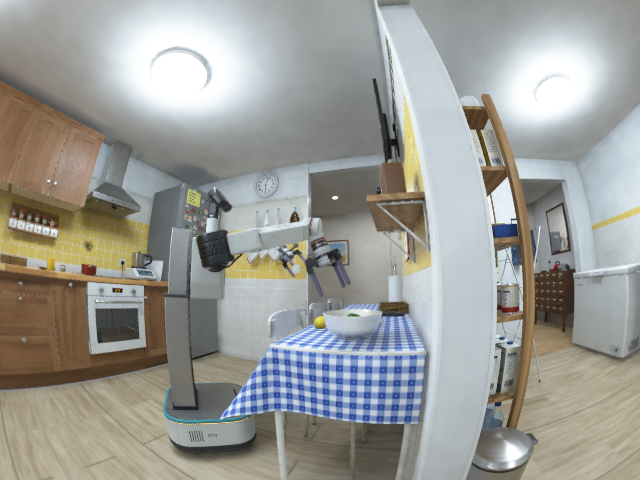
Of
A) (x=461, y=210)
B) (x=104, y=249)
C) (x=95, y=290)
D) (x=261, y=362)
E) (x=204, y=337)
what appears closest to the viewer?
(x=461, y=210)

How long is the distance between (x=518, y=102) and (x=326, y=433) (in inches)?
113.13

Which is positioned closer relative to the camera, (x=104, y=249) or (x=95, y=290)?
(x=95, y=290)

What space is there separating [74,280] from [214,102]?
1811mm

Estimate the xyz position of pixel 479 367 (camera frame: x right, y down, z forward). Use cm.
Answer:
(35.9, 28.7, 40.8)

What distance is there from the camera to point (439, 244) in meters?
0.485

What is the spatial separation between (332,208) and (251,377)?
11.755 ft

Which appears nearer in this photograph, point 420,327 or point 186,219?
point 420,327

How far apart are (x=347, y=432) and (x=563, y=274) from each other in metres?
3.443

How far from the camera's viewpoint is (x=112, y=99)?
1231 mm

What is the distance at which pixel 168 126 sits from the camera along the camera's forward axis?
179.1 centimetres

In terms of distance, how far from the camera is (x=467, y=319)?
44.0cm

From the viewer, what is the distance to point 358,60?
1.264m

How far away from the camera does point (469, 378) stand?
41.0cm

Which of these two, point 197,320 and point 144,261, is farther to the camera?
point 197,320

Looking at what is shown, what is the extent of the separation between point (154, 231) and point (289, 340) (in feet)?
8.238

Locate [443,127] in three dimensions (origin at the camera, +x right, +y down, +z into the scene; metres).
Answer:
(0.319, -0.291, 0.522)

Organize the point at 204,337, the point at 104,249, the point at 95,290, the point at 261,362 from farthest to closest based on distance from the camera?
the point at 204,337, the point at 104,249, the point at 95,290, the point at 261,362

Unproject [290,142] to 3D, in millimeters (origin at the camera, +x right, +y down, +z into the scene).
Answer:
(-298, -986, 2299)

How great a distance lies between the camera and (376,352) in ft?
2.080

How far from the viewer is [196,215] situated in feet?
8.292

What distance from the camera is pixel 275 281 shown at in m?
2.624

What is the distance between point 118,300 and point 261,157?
208.5 cm
